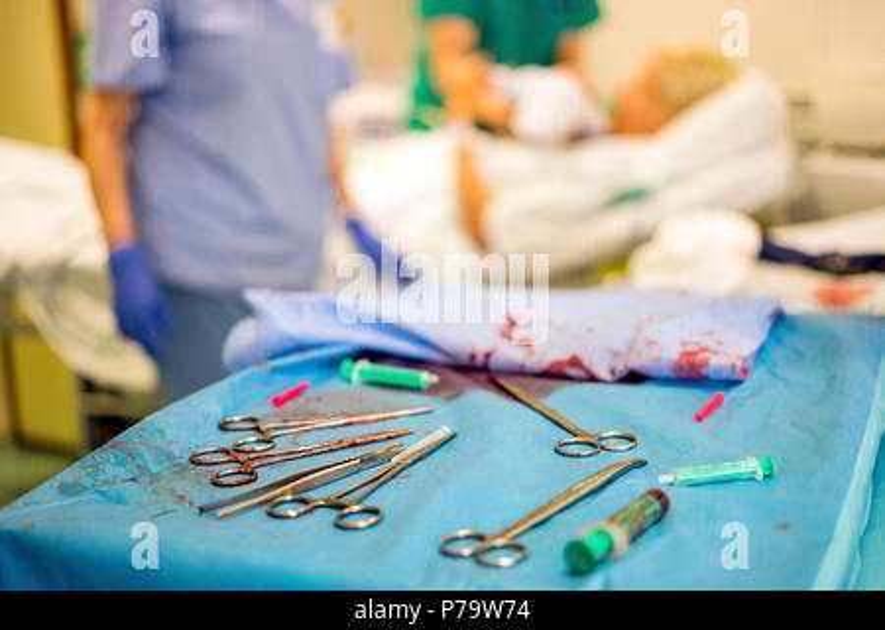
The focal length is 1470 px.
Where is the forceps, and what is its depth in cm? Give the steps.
Pixel: (274, 457)
Edge pixels: (193, 463), (412, 432)
Apparent size = sqrt((412 - 193)^2 + (463 - 432)^2) = 221 px
Physical size ≈ 15.4 cm
Depth = focal length * physical size / apparent size = 1470 * 15.4 / 221 = 102.4 cm
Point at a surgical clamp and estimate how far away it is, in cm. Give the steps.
Pixel: (299, 426)
Edge pixels: (219, 428), (431, 410)
Apparent size = sqrt((431 - 219)^2 + (428 - 410)^2) = 213 px
Physical size ≈ 15.6 cm
Depth = focal length * physical size / apparent size = 1470 * 15.6 / 213 = 107.7 cm
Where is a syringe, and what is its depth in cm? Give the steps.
Pixel: (720, 473)
Edge pixels: (657, 479), (773, 465)
Apparent size = sqrt((773 - 657)^2 + (479 - 465)^2) = 117 px
Physical size ≈ 8.0 cm
Depth = focal length * physical size / apparent size = 1470 * 8.0 / 117 = 100.5 cm
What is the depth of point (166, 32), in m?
1.483
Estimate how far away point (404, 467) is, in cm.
103.1
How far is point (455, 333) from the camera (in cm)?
121.1
